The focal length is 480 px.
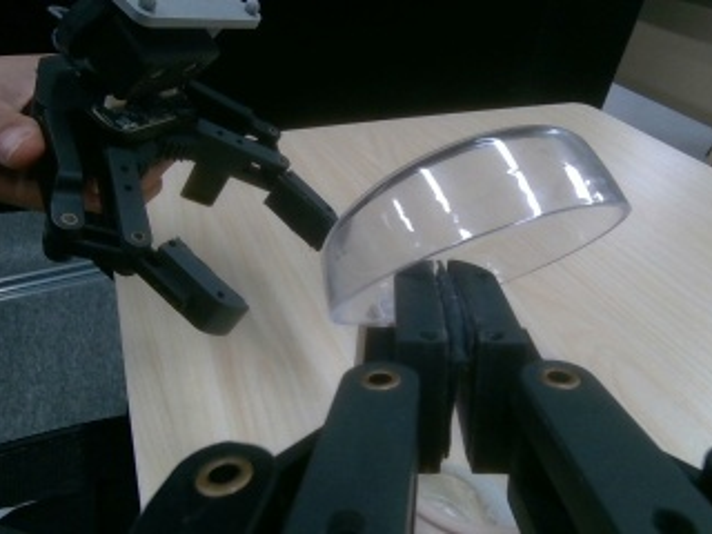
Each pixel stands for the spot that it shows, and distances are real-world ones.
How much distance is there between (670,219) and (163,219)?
16.82 inches

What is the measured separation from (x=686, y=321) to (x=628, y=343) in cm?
5.6

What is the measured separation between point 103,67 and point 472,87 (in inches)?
37.13

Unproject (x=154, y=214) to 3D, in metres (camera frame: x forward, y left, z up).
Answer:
(0.375, 0.150, 0.039)

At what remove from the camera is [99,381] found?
98.1 cm

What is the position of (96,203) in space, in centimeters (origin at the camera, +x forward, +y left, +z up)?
(20.9, 10.7, 2.6)

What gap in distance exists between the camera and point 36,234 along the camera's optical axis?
4.353 feet

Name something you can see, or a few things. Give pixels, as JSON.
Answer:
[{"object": "clear lid", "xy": [479, 216]}]

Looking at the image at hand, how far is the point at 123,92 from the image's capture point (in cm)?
19.9

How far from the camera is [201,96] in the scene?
0.249 m

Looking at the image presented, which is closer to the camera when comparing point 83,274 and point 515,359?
point 515,359

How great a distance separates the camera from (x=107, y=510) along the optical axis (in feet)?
1.136

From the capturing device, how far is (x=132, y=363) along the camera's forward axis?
0.877ft

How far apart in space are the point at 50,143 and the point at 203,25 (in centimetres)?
7.5

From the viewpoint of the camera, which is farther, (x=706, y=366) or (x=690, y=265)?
(x=690, y=265)

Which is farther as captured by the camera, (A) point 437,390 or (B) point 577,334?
(B) point 577,334

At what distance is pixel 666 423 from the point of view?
24.5 centimetres

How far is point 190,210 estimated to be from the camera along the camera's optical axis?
38.3cm
